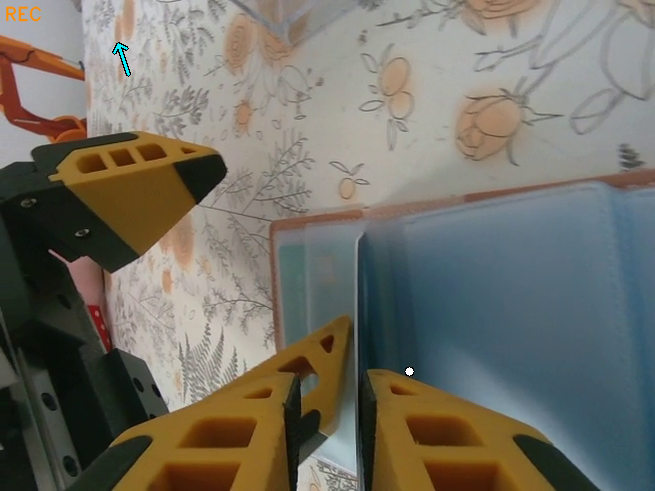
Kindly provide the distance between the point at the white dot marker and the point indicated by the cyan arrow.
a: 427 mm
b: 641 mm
a
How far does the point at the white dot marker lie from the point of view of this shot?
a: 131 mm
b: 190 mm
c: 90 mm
a
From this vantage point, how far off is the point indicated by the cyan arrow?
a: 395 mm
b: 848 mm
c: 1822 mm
a
